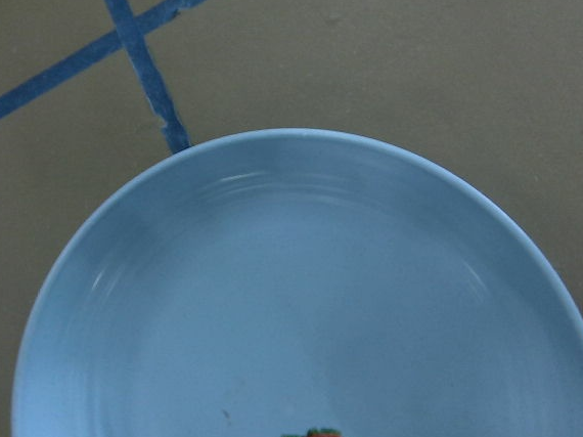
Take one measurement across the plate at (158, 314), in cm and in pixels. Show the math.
Real span ≈ 18.2 cm
Edges: (36, 298), (572, 298)
Span in pixels = 572 - 36 = 536 px
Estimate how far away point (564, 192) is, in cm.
16.9
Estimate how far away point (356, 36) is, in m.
0.19
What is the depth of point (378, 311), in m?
0.17
